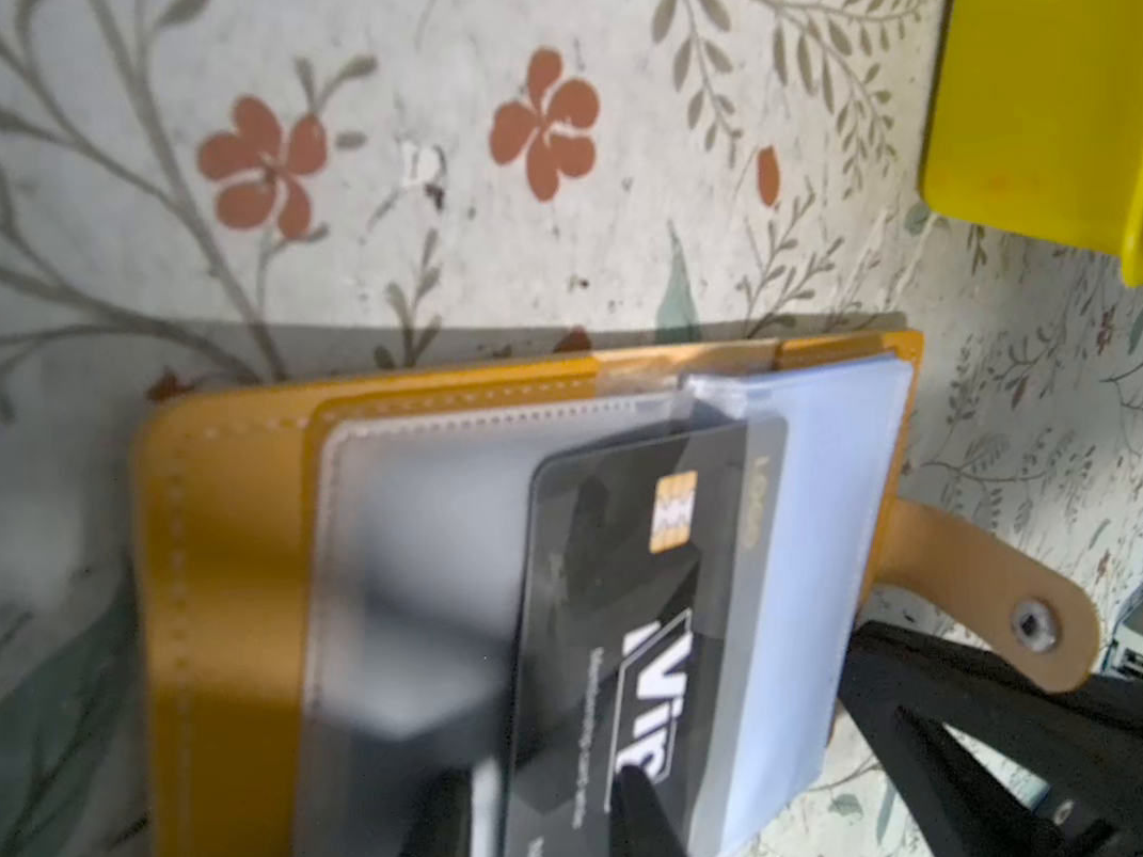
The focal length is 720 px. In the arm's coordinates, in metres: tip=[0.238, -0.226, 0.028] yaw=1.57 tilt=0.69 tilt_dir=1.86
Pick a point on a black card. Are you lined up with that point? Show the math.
Black card: pixel (632, 517)
Going straight down, the gripper lands at: (503, 788)
Offset right in the picture: about 0.022 m
Offset up in the picture: about 0.031 m
Picture right, in the arm's axes = (cos(yaw), sin(yaw)) = (cos(1.57), sin(1.57)) = (0.001, 1.000)
Picture up, in the arm's axes = (-sin(yaw), cos(yaw)) = (-1.000, 0.001)
Move = offset right * picture right + offset up * picture up = 0.022 * (0.001, 1.000) + 0.031 * (-1.000, 0.001) = (-0.031, 0.022) m
Goal = tip + move = (0.238, -0.226) + (-0.031, 0.022) = (0.207, -0.204) m
Length of the move = sqrt((-0.031)^2 + 0.022^2) = 0.038 m
Lined up (within 0.02 m)? 0.038 >= 0.02, so no
